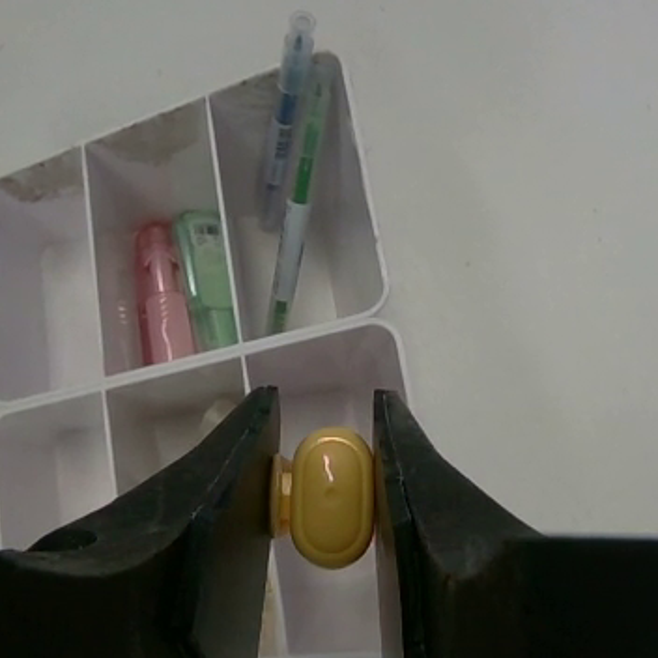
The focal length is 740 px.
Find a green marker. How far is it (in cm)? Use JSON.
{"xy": [204, 279], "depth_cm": 33.9}
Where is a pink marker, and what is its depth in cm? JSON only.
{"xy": [156, 294], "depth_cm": 34.1}
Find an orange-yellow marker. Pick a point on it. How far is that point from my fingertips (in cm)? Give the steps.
Where the fingertips would meet: pixel (323, 406), depth ≈ 14.9 cm
Orange-yellow marker: pixel (335, 496), depth ≈ 11.6 cm
Forward = object depth − fingertip depth = 11.6 − 14.9 = -3.3 cm
Right of the fingertips ≈ 0.3 cm
Down from the fingertips ≈ 1.0 cm
Total distance = √(forward² + right² + down²) = √((-3.3)² + 0.3² + 1.0²) = 3.5 cm
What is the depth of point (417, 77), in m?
0.40
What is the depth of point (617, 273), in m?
0.38
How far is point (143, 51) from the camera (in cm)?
39.1
